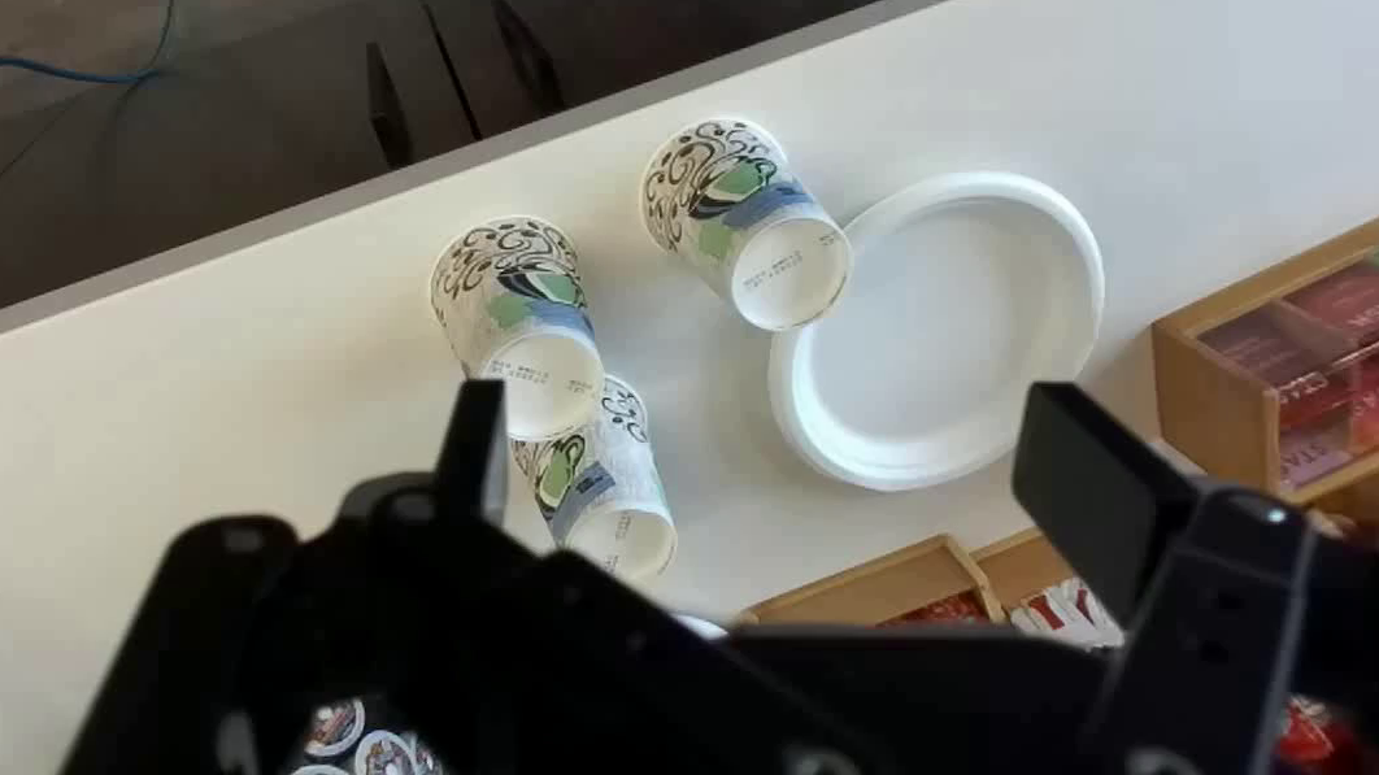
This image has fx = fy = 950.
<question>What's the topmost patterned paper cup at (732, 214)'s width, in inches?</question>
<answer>I'd say 2.6 in.</answer>
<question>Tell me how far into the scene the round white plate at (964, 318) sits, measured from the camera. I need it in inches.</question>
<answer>Looks like 24.2 in.</answer>
